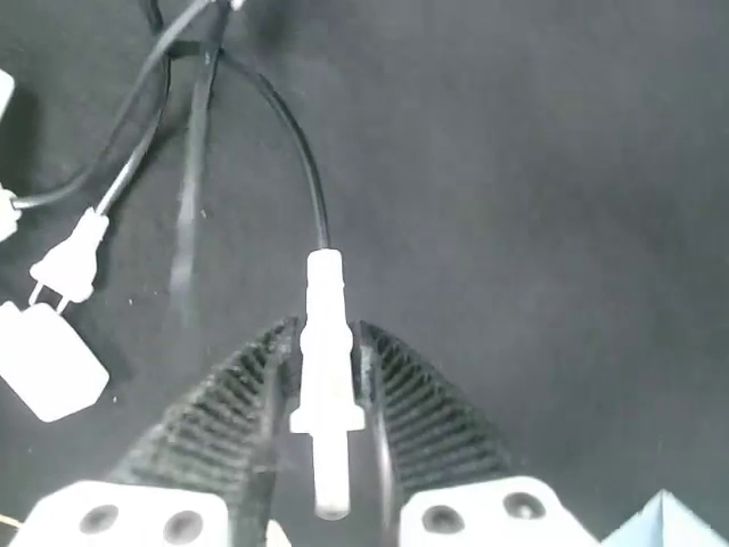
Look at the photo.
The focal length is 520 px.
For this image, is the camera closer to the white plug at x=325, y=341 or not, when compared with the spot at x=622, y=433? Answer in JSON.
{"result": true}

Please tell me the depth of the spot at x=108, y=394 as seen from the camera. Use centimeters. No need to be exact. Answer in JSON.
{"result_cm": 25}

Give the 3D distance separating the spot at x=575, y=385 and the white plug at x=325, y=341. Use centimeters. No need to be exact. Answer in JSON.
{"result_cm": 18}

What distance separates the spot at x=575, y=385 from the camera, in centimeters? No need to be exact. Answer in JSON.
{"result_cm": 26}

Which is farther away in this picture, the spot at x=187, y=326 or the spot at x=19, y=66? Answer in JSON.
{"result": "spot at x=187, y=326"}

